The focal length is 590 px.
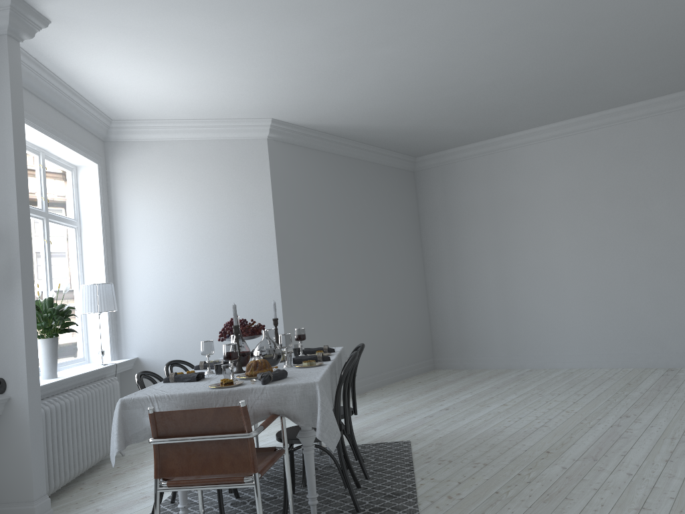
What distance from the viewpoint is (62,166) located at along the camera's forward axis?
589 centimetres

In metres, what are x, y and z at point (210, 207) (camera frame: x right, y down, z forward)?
(-1.47, -0.55, 6.59)

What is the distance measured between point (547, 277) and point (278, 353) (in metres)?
5.51

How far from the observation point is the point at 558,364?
26.8 ft

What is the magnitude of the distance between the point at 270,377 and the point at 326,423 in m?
0.40

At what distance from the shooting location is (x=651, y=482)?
3476 mm

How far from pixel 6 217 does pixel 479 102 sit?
16.7ft

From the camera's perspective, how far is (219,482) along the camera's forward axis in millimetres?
2679

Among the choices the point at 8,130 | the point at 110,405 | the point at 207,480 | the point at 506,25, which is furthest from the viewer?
the point at 110,405

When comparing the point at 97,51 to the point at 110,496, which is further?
the point at 97,51

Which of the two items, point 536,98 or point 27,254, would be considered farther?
point 536,98

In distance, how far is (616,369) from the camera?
7.68 metres

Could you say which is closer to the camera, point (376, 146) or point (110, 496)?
point (110, 496)

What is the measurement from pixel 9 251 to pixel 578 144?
6.99 metres

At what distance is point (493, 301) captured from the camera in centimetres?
877

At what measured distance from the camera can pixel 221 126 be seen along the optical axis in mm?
6611

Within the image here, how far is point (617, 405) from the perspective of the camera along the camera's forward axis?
5559mm

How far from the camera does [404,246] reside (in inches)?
356

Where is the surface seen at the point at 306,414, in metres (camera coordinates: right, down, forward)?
(-0.18, 0.80, 3.00)

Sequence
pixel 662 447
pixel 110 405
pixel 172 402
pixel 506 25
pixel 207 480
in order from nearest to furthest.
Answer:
pixel 207 480, pixel 172 402, pixel 662 447, pixel 506 25, pixel 110 405

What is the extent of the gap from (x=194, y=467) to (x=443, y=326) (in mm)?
6913

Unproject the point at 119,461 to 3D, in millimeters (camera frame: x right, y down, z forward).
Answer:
(-1976, 1810, 5254)

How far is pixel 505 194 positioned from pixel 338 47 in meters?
4.47
